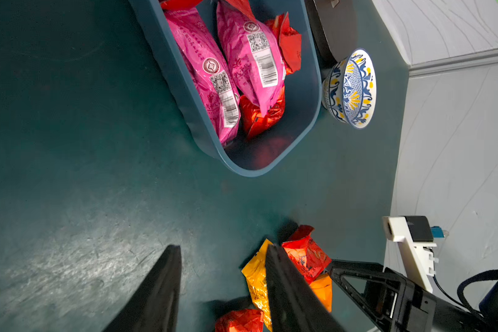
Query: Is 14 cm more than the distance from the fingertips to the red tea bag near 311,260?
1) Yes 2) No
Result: 2
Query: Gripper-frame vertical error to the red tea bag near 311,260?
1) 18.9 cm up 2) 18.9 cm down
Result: 2
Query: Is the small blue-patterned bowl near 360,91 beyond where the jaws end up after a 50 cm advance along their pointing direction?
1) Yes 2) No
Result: 2
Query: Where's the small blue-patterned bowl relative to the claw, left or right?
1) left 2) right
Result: 2
